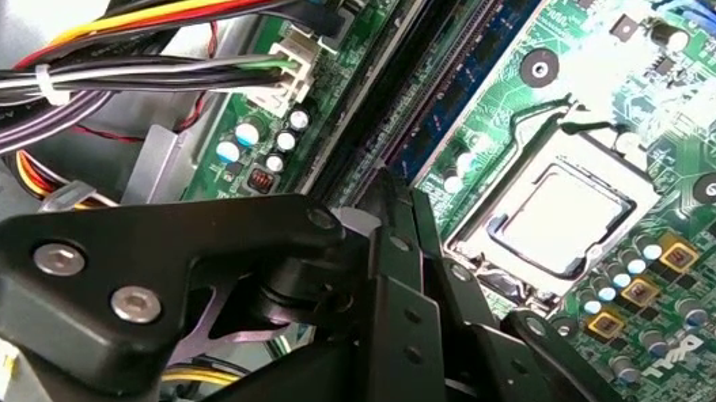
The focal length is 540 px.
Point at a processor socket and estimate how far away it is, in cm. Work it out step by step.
Position in the image: (572, 196)
Edge pixels: (511, 276), (617, 135)
Size in pixels = √((617 - 511)² + (276 - 135)²) = 176 px
Real size ≈ 6.1 cm
Depth = focal length × real size / size in pixels = 540 × 6.1 / 176 = 18.7 cm
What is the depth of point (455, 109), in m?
0.17
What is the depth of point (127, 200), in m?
0.21
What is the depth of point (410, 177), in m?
0.19
